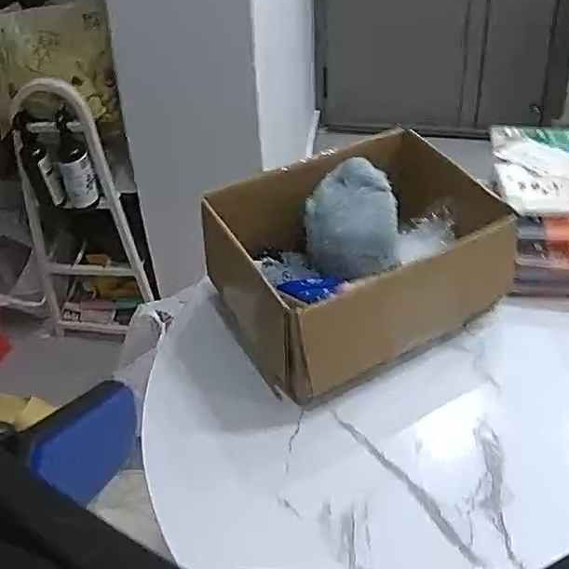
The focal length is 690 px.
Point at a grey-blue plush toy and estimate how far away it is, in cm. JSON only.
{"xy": [352, 216], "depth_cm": 54.8}
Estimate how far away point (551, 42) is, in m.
2.029
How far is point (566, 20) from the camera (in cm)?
197.6
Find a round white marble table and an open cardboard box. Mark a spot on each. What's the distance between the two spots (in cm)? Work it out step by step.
Round white marble table: pixel (467, 486), depth ≈ 44.5 cm
Open cardboard box: pixel (401, 291), depth ≈ 48.3 cm
Gap across the image ≈ 13.9 cm
Depth gap = 48.3 - 44.5 = 3.8 cm
Total distance = √(gap across the image² + depth gap²) = √(13.9² + 3.8²) = 14.4 cm
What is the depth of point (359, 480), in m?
0.449
